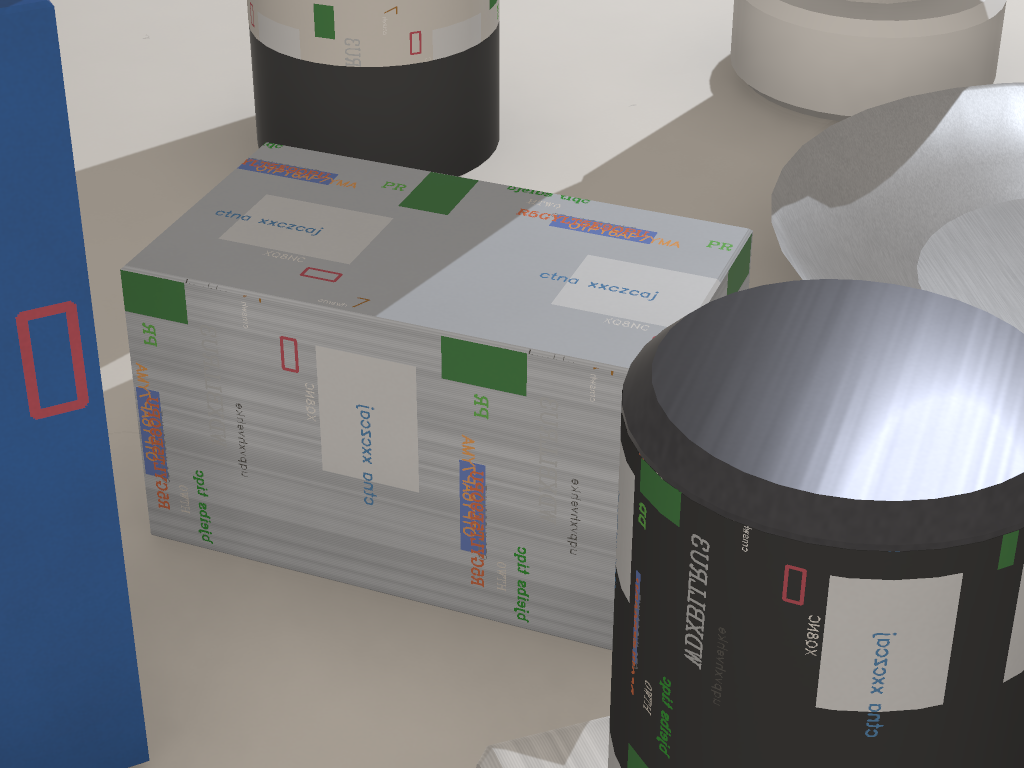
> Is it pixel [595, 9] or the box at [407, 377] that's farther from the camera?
Pixel [595, 9] is further.
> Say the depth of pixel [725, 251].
It's roughly 42.2 cm from the lens.
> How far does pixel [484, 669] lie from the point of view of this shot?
Around 41.5 cm.
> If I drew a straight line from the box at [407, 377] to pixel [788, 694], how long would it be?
Straight line: 15.0 cm.
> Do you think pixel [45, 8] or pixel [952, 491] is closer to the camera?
Should be pixel [952, 491].
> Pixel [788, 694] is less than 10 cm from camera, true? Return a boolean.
false
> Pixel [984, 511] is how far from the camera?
About 25.8 cm.
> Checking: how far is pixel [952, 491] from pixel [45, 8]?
I'd say 15.4 cm.
